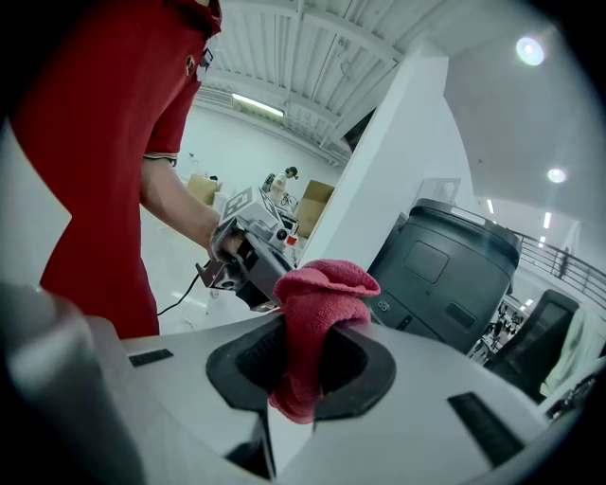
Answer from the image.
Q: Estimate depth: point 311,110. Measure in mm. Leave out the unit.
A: 1881
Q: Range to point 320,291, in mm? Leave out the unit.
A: 86
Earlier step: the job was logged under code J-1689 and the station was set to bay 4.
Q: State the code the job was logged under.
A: The job was logged under code J-1689.
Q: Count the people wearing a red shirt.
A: One person
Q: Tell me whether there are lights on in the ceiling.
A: Yes, there are lights on in the ceiling.
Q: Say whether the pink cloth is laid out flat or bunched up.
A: The pink cloth is bunched up.
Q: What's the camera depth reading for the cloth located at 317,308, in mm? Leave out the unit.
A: 80
